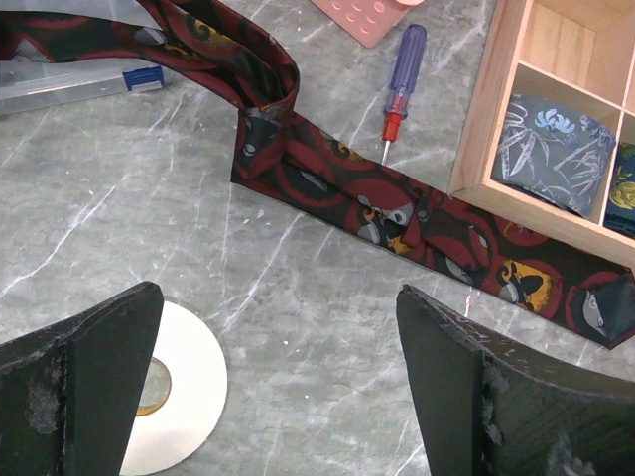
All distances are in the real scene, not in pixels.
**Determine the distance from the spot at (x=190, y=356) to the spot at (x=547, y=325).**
31.2 cm

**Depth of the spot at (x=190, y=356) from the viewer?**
30.3 cm

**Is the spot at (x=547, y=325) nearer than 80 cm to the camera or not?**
yep

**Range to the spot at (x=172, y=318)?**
30.3 cm

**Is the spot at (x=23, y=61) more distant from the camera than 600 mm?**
nope

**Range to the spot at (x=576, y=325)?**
39.6 cm

